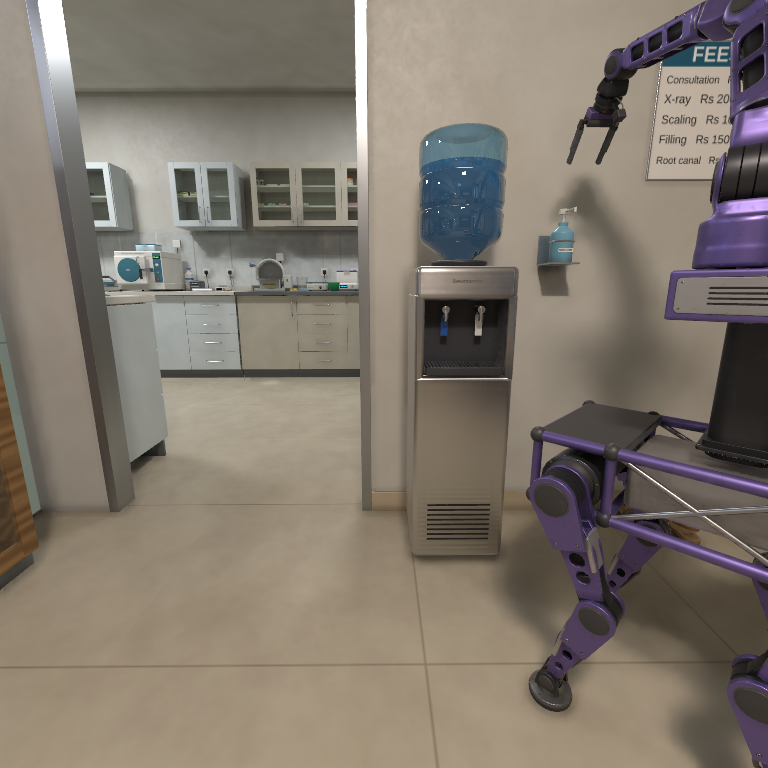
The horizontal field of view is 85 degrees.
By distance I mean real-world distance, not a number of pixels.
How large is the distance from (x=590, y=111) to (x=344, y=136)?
12.374ft

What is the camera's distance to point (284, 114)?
14.096 ft

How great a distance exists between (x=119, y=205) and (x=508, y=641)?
5061 millimetres

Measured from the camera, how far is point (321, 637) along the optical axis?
113.1cm

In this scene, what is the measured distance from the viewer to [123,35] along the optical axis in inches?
129.83

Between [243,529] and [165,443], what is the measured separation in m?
1.21

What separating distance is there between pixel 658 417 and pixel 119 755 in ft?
4.48

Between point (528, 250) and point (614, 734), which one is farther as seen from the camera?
point (528, 250)

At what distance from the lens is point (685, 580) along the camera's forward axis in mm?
1346

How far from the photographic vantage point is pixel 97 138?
4.33 metres

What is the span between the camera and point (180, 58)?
3631 mm

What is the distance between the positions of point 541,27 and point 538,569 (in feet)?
5.90

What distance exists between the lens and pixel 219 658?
3.502ft

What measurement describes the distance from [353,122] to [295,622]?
4597 mm

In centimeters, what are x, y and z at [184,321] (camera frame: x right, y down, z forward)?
(-199.9, -62.6, 420.6)

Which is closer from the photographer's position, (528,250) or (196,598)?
(196,598)

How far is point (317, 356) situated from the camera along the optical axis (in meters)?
4.29

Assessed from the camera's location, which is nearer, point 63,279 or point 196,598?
point 196,598

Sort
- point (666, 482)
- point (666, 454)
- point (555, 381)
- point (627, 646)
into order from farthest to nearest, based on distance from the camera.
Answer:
point (555, 381), point (627, 646), point (666, 454), point (666, 482)

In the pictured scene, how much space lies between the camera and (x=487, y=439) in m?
1.35

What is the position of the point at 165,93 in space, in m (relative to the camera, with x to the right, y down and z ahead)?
(-2.211, -2.939, 4.247)

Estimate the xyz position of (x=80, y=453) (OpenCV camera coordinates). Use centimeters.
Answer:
(-123.9, 28.4, 171.3)

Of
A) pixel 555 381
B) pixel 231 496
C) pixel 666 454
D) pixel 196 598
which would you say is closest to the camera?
pixel 666 454
